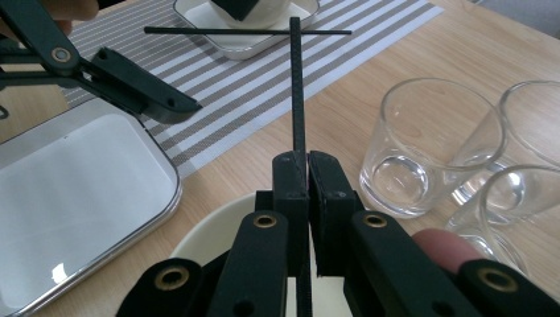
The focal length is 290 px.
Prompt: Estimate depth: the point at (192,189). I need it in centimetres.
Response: About 24.4 cm.

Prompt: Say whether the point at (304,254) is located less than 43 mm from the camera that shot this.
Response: Nope.

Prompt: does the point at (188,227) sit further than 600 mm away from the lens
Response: Nope.

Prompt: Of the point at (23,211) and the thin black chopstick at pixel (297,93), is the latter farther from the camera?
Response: Nope.

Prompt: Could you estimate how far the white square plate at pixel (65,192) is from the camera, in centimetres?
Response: Around 24.0 cm.

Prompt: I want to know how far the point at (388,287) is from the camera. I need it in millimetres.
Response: Close to 52 mm.

